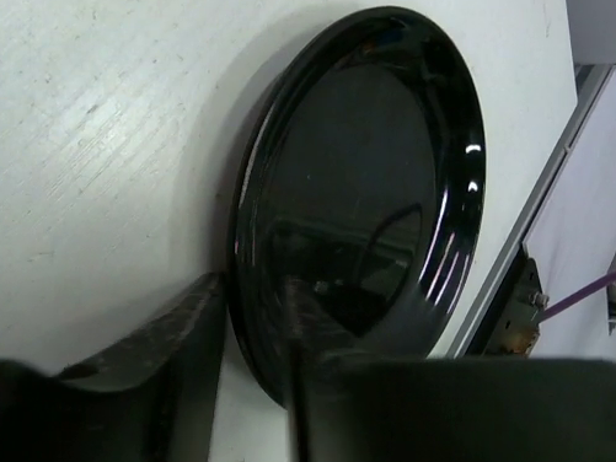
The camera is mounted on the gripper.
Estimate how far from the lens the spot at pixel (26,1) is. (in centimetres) 9.4 cm.
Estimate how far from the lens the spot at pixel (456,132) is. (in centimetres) 22.0 cm.
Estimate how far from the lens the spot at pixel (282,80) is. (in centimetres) 13.9 cm.
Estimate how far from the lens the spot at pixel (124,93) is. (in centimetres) 11.3 cm.
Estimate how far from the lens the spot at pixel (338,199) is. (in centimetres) 17.5 cm.
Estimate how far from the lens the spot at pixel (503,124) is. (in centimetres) 27.8 cm.
